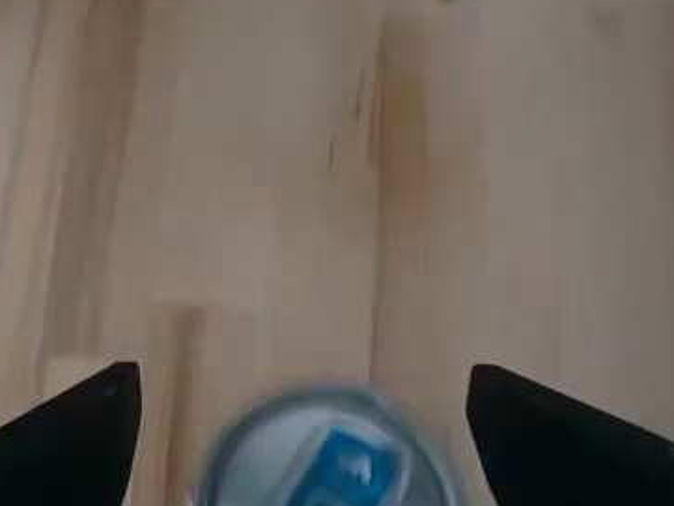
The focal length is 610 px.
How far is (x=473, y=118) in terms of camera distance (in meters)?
0.281

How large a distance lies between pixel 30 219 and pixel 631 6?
0.949 ft

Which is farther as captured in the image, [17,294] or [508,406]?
[17,294]

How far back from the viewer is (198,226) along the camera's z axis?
0.258 m

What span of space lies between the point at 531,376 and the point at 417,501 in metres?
0.156

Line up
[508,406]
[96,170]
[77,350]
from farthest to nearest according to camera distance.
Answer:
[96,170], [77,350], [508,406]

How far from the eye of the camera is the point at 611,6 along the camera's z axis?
301 mm

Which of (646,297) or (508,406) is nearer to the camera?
(508,406)

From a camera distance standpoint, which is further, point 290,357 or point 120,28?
point 120,28

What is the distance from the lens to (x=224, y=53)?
281 millimetres

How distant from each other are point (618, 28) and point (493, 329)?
15.3cm

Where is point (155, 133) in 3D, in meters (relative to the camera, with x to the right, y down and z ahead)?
(-0.082, -0.054, 0.268)

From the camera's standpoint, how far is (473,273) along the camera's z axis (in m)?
0.262

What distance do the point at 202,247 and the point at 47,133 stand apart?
91 mm

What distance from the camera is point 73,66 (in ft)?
0.899

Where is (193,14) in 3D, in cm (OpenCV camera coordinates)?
(-6.8, -11.3, 28.5)

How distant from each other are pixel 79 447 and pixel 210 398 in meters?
0.172

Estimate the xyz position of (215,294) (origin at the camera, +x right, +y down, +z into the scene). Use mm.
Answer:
(-52, 17, 251)

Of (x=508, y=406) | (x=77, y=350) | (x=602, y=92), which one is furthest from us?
(x=602, y=92)

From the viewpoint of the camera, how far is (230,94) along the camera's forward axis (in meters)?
0.276

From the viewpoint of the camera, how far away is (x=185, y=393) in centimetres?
23.9

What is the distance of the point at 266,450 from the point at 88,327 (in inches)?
6.35

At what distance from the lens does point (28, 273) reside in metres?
0.247
